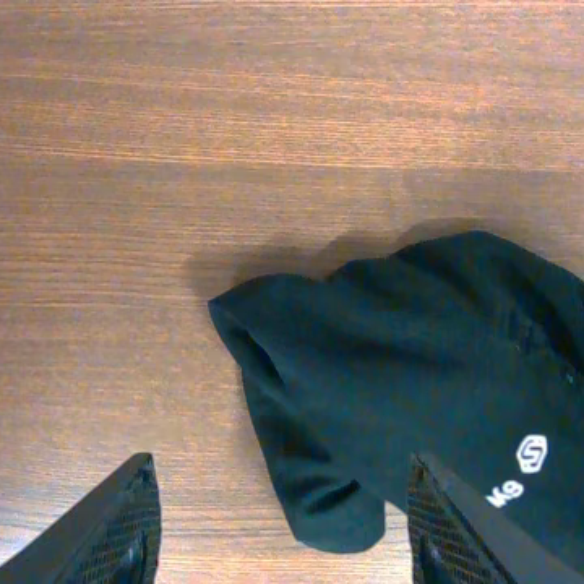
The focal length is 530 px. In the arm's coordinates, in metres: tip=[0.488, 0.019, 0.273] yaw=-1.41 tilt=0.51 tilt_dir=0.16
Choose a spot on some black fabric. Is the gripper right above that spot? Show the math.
Black fabric: at (453, 351)
Going straight down, the gripper lands at: (283, 369)
Error right in the image ≈ 0.103 m
Error up in the image ≈ 0.014 m
Image right, in the arm's axes = (cos(yaw), sin(yaw)) = (cos(-1.41), sin(-1.41)) = (0.160, -0.987)
Image up, in the arm's axes = (-sin(yaw), cos(yaw)) = (0.987, 0.160)
Move = error right × image right + error up × image up = 0.103 × (0.160, -0.987) + 0.014 × (0.987, 0.160) = (0.030, -0.099) m
Target = tip + move = (0.488, 0.019) + (0.030, -0.099) = (0.518, -0.080) m
Length of the move = √(0.030² + (-0.099)²) = 0.103 m
Lined up (within 0.02 m)? 0.103 ≥ 0.02, so no
